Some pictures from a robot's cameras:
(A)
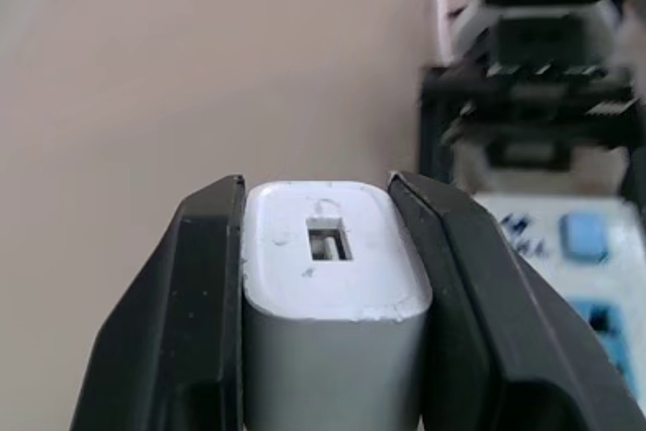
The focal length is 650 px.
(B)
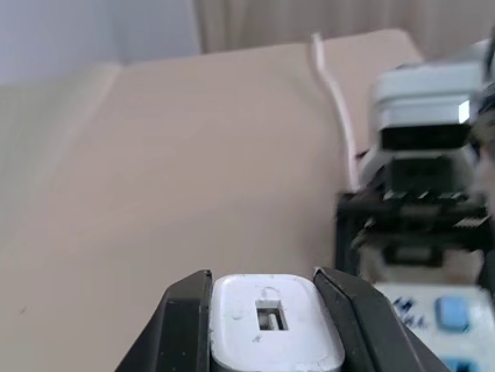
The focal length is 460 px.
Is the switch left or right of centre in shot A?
right
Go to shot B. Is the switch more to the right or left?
right
